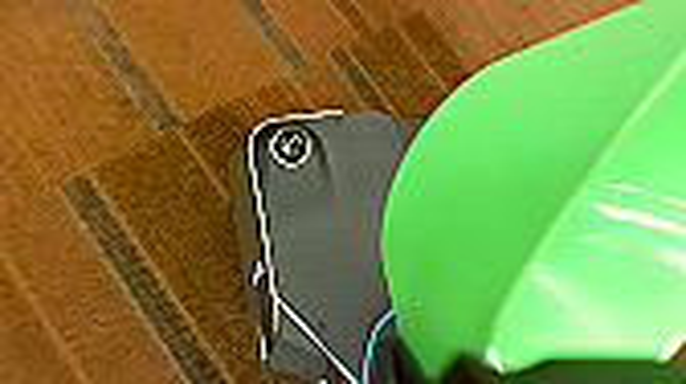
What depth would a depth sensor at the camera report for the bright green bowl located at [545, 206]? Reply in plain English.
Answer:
Around 97 mm.
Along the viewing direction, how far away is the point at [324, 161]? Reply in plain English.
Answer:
Depth: 576 mm.
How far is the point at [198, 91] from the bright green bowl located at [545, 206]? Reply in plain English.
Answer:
About 846 mm.
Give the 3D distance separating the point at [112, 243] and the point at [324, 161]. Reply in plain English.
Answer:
Roughly 438 mm.
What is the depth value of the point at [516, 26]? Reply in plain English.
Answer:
Looks like 1153 mm.
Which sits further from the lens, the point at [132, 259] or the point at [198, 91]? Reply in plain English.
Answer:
The point at [198, 91], it's more distant.
